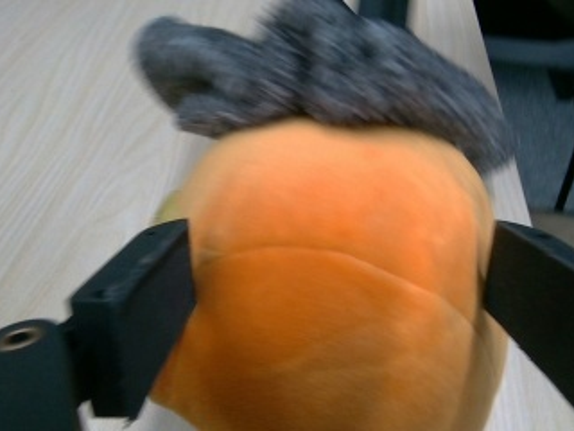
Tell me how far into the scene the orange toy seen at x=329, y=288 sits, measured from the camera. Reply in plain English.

About 3.3 in.

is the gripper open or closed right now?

it's open, with its black fingers spread wide apart.

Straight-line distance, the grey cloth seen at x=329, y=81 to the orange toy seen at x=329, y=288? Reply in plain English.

Roughly 2.0 in.

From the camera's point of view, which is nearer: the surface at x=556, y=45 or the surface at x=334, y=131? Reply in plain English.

Pretty sure it's the surface at x=334, y=131.

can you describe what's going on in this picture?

a soft, plush-looking orange object fills most of the view, with a fuzzy dark grey piece lying across its top. it's on a pale wood-grain surface, and black gripper parts show at the left and right edges. there's a darker area in the top right background.

